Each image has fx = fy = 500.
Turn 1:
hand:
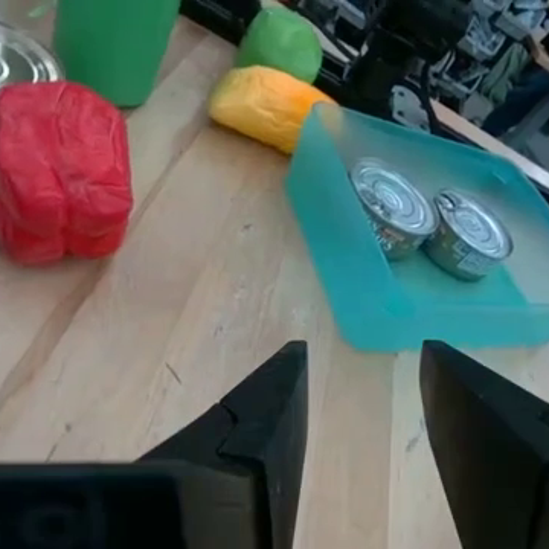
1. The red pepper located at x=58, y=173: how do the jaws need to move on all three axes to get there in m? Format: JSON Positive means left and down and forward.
{"left_m": 0.126, "down_m": -0.022, "forward_m": 0.127}
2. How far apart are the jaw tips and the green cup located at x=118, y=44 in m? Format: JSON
{"result_m": 0.307}
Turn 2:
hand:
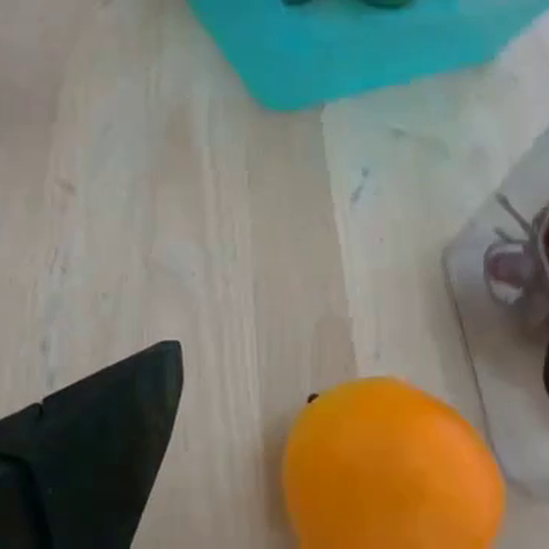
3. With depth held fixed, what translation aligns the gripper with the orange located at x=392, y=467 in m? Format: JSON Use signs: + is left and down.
{"left_m": -0.014, "down_m": 0.054}
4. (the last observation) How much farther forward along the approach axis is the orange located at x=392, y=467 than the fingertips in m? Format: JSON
{"result_m": 0.028}
